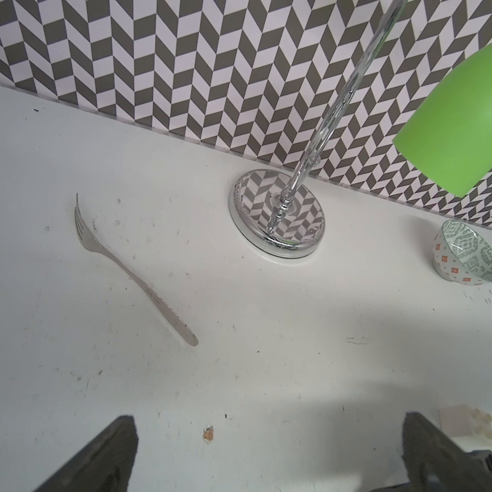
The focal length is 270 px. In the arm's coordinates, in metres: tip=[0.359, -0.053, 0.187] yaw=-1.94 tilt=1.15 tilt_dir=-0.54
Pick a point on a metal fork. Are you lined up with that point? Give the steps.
Metal fork: pixel (90, 243)
Going straight down, the gripper lands at: (181, 455)
Offset right in the image ≈ -0.117 m
Offset up in the image ≈ 0.167 m
Image right, in the arm's axes = (cos(yaw), sin(yaw)) = (cos(-1.94), sin(-1.94)) = (-0.361, -0.933)
Image up, in the arm's axes = (-sin(yaw), cos(yaw)) = (0.933, -0.361)
Move = offset right × image right + offset up × image up = -0.117 × (-0.361, -0.933) + 0.167 × (0.933, -0.361) = (0.198, 0.049) m
Target = tip + move = (0.359, -0.053) + (0.198, 0.049) = (0.557, -0.004) m
Length of the move = √(0.198² + 0.049²) = 0.204 m
Lined up (within 0.02 m)? 0.204 ≥ 0.02, so no
